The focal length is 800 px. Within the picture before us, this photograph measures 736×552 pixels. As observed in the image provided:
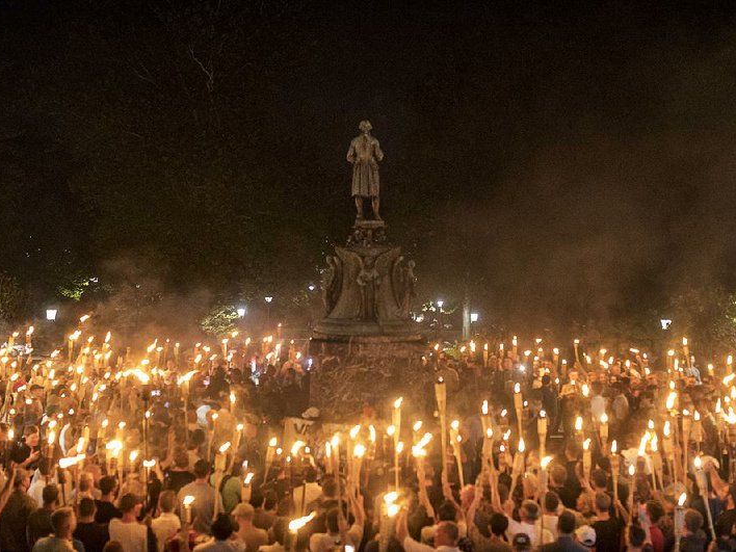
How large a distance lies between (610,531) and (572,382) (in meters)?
7.27

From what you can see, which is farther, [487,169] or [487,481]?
[487,169]

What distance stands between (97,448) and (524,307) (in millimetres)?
25289

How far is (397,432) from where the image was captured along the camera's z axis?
894 cm

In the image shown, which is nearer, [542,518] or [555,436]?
[542,518]

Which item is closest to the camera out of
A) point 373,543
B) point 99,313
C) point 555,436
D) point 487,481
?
point 373,543

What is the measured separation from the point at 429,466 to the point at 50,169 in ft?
121

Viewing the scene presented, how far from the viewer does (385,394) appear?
15115 millimetres

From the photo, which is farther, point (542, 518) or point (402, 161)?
point (402, 161)

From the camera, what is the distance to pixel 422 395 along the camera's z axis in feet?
50.0

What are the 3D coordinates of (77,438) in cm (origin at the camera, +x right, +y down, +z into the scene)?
(-396, 221, 1093)

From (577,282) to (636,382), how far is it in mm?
17977

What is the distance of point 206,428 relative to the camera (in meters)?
11.4

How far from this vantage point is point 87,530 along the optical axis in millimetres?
6930

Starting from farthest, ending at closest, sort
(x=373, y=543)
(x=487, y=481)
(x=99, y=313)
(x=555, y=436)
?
(x=99, y=313) > (x=555, y=436) > (x=487, y=481) > (x=373, y=543)

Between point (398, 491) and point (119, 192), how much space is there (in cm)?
2527

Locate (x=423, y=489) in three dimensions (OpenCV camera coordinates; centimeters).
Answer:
(53, 203, 763)

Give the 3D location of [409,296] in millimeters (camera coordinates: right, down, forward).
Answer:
(838, 424, 16340)

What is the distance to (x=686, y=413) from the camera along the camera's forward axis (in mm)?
9367

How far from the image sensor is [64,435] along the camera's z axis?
1049 centimetres

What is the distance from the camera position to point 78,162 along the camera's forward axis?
130ft

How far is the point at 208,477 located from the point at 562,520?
384 centimetres

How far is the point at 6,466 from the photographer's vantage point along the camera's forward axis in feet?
29.7
